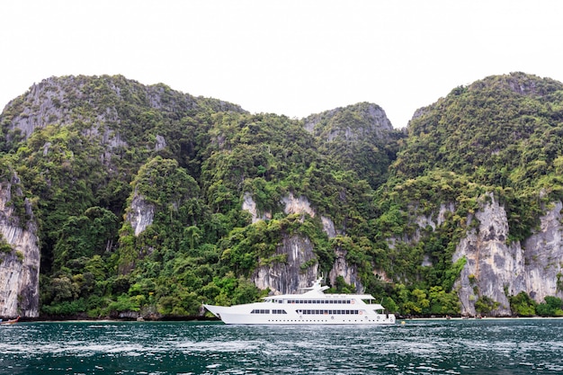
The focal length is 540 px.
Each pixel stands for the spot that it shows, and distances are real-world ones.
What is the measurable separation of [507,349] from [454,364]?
10915 millimetres

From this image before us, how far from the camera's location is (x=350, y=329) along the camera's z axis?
6550cm

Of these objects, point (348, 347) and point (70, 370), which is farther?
point (348, 347)

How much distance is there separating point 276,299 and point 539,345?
1439 inches

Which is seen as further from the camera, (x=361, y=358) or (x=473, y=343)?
(x=473, y=343)

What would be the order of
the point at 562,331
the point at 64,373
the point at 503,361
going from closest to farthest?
1. the point at 64,373
2. the point at 503,361
3. the point at 562,331

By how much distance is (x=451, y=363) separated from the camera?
34531 mm

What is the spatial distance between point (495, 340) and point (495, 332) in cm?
1144

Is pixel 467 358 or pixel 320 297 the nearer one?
pixel 467 358

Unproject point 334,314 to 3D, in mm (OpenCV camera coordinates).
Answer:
(7209, 17375, 74375)

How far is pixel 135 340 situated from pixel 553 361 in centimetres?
3389

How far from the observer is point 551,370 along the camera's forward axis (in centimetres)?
3134

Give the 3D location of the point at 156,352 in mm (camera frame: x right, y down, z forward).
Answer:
(-9143, 12080, 39844)

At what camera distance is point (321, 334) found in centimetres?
5631

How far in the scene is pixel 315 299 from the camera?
74.0 m

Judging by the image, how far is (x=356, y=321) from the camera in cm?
7531

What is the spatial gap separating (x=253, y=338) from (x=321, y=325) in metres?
23.7

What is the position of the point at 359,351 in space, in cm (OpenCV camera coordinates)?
(591, 1243, 4122)

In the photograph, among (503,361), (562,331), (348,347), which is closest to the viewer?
(503,361)

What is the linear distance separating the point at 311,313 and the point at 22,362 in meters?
45.0

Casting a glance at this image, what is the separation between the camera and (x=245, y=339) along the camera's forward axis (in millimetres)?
49969

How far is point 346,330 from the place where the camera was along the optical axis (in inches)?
2504

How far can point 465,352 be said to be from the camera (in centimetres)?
4088
